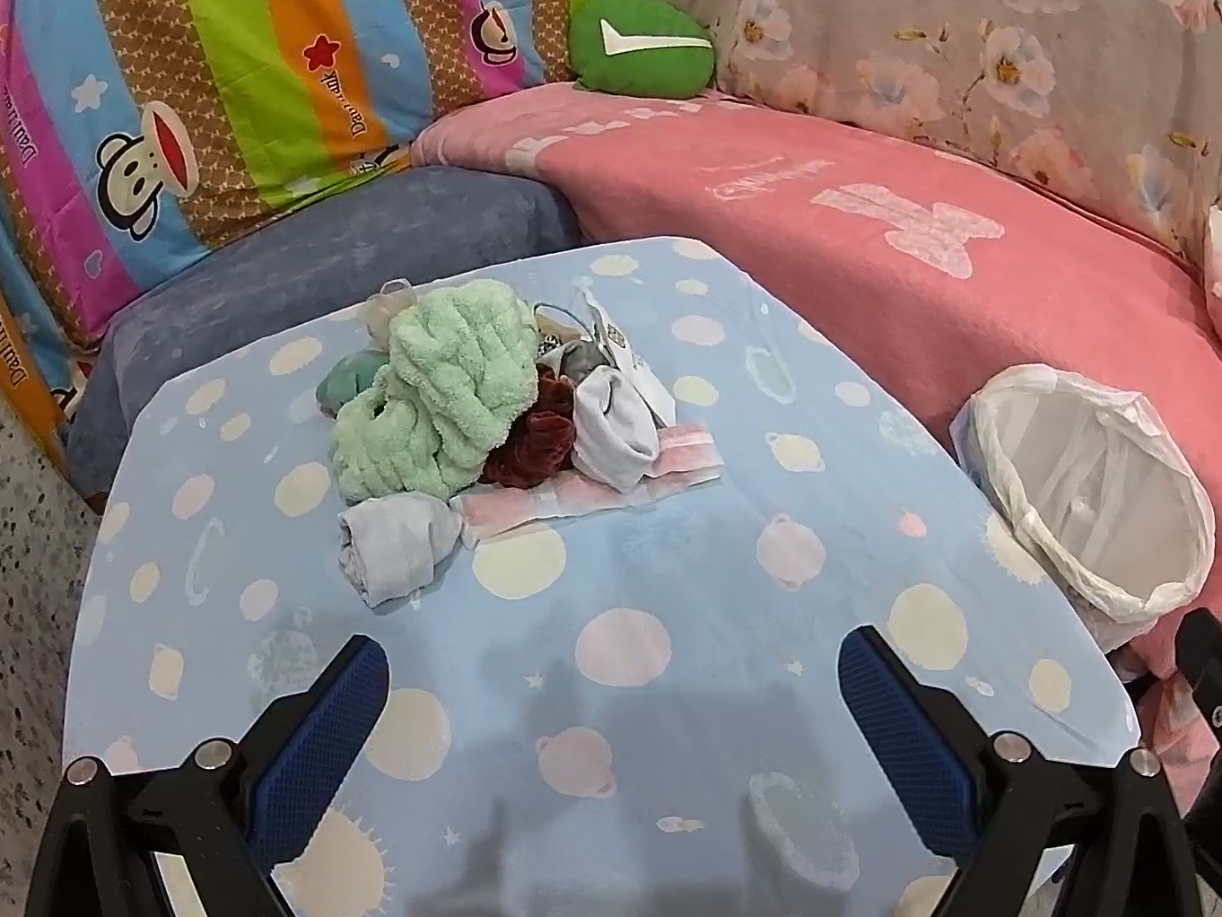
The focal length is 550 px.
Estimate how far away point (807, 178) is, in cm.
64.8
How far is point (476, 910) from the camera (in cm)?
18.0
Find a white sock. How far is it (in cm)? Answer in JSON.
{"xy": [612, 428], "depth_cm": 31.0}
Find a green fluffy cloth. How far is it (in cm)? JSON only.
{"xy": [437, 401], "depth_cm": 28.1}
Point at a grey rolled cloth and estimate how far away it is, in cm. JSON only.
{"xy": [397, 545], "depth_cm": 27.2}
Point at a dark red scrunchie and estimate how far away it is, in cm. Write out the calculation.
Location: (531, 441)
Edges: (515, 487), (572, 384)
Size in pixels = √((572 − 515)² + (487 − 384)²) = 118 px
Real size ≈ 7.1 cm
Depth = focal length × real size ÷ size in pixels = 550 × 7.1 ÷ 118 = 33.1 cm
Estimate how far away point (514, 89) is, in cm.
100.9
